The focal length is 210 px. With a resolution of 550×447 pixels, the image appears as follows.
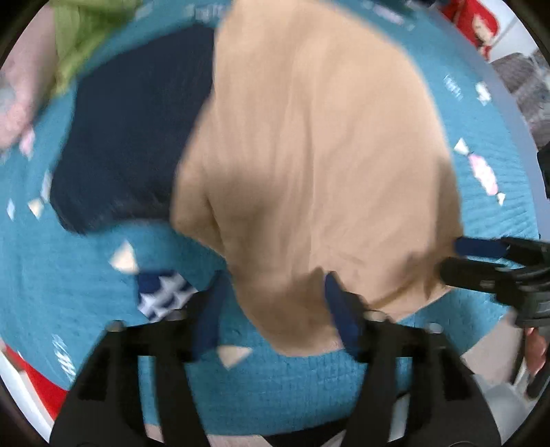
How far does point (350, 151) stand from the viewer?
0.505 ft

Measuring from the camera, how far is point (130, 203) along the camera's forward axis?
13.9 centimetres

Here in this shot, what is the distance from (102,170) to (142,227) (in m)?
0.07

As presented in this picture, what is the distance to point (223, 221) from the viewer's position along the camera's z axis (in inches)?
5.51

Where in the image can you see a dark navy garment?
(131, 138)

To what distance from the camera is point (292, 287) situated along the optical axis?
145mm

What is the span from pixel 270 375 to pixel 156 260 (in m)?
0.16

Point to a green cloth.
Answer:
(79, 38)

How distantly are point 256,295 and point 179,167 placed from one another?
0.356ft

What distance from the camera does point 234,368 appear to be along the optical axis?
166 mm

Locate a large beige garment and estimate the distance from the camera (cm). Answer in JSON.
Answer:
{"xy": [320, 144], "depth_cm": 14.9}

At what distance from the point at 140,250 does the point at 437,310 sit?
0.34 meters

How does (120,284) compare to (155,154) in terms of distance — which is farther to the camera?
(120,284)

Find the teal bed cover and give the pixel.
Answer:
[86, 268]

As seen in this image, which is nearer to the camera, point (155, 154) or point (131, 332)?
point (131, 332)

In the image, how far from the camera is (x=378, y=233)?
0.16m

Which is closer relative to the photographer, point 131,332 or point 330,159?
point 131,332

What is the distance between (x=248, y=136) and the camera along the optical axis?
0.14 m

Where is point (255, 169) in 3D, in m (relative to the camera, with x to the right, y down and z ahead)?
(-0.014, -0.036, 0.143)

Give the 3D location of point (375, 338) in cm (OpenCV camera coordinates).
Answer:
(3.7, 4.3, 6.3)

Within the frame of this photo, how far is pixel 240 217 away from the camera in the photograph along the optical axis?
0.14 meters
